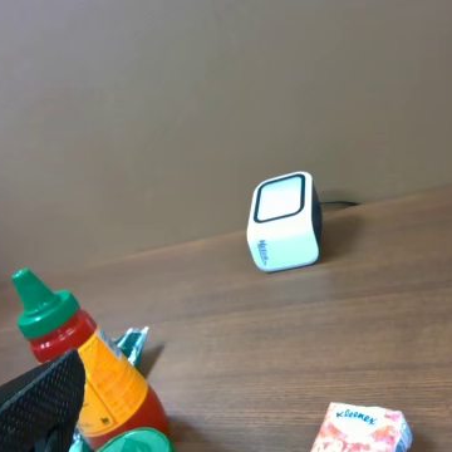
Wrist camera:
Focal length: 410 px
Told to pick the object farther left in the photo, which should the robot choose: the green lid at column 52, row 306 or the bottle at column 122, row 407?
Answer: The green lid.
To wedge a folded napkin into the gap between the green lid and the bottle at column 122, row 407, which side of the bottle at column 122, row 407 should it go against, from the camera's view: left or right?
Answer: Left.
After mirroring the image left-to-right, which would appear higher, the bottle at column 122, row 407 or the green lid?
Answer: The green lid.
